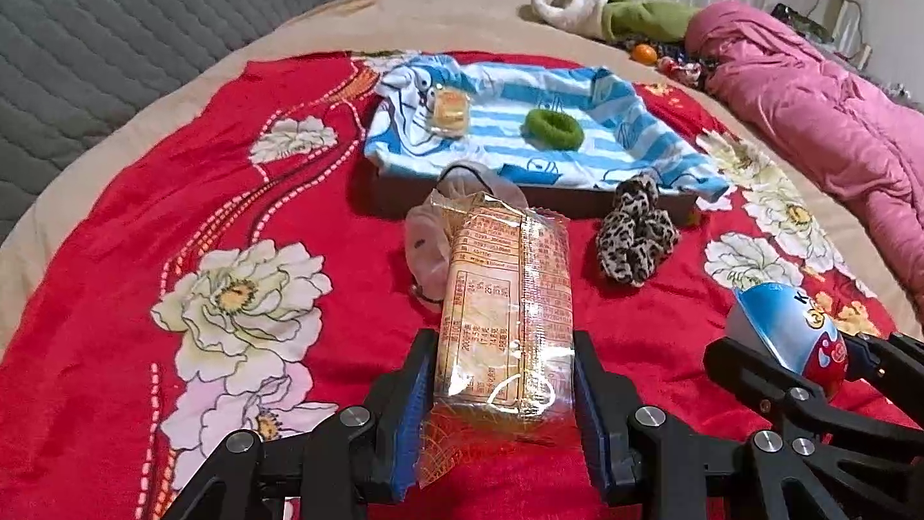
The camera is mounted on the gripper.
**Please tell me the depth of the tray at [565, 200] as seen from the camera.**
About 33.6 centimetres from the camera.

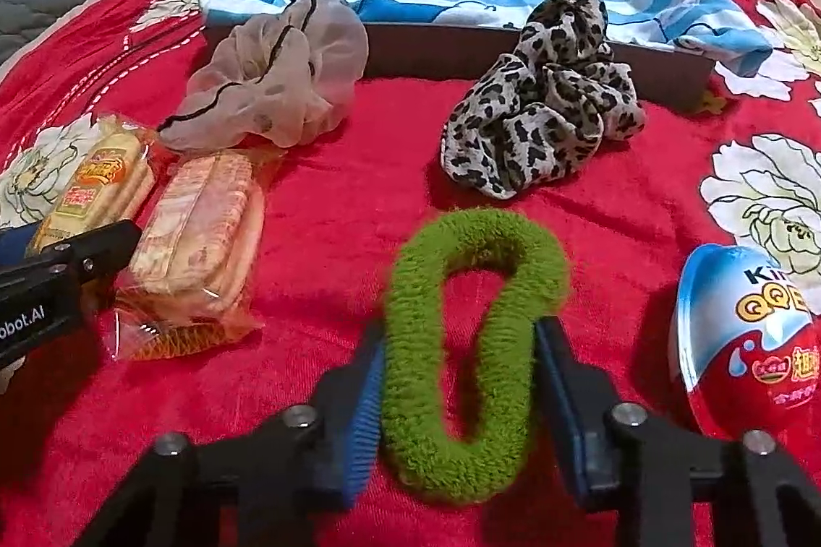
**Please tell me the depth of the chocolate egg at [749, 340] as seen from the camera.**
About 9.6 centimetres from the camera.

